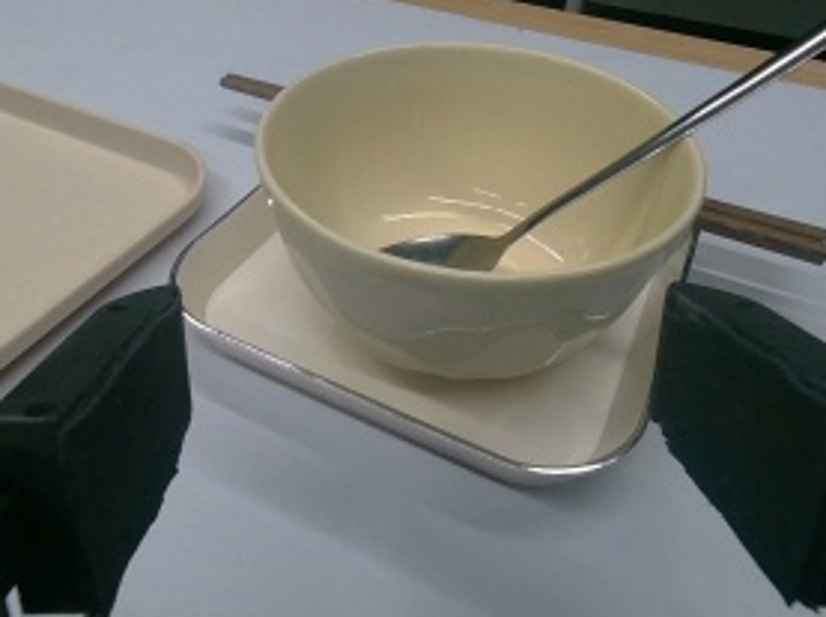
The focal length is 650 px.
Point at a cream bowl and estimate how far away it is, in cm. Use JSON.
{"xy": [421, 141], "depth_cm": 23.2}
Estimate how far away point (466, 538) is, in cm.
16.6
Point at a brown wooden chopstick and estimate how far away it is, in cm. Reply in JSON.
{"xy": [776, 233], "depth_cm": 21.9}
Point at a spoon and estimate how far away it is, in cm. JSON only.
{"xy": [466, 251], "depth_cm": 20.9}
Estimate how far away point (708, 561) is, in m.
0.163
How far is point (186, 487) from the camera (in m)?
0.175
